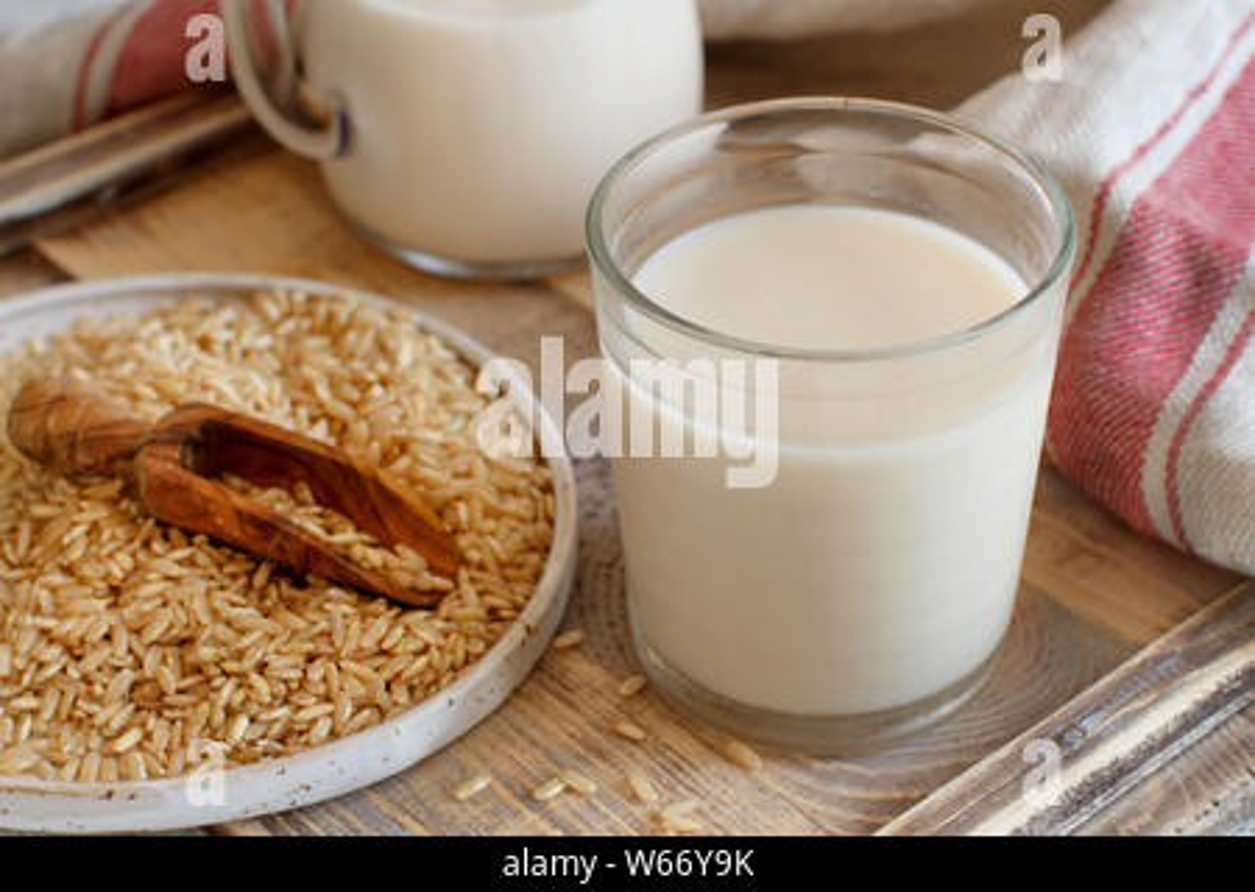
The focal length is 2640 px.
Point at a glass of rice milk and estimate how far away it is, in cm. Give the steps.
Location: (824, 408)
Endpoints: (812, 748), (835, 101)
Span in the image = sqrt((835 - 812)^2 + (748 - 101)^2) = 647 px
Actual span: about 11.5 cm
Depth = focal length * actual span / span in the image = 2640 * 11.5 / 647 = 46.9 cm
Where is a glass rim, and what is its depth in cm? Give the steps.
Location: (826, 355)
Endpoints: (587, 227), (1072, 232)
Span in the image = sqrt((1072 - 587)^2 + (232 - 227)^2) = 485 px
Actual span: about 8.4 cm
Depth = focal length * actual span / span in the image = 2640 * 8.4 / 485 = 45.7 cm
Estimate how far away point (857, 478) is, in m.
0.44
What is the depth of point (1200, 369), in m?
0.53
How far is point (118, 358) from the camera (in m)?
0.56
